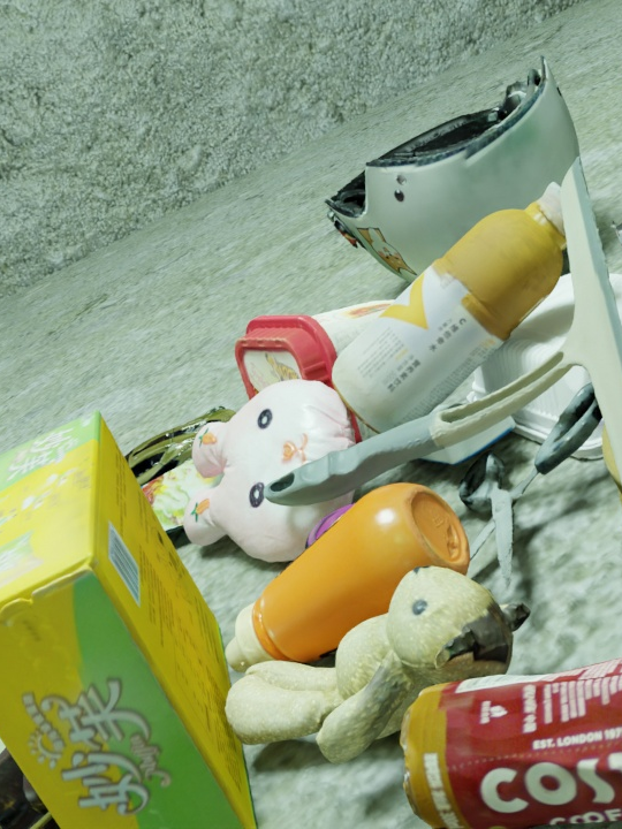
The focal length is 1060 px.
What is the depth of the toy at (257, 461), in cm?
70.2
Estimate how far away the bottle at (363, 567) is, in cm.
54.2
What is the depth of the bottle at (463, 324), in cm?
66.9
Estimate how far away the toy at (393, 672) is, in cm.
48.1
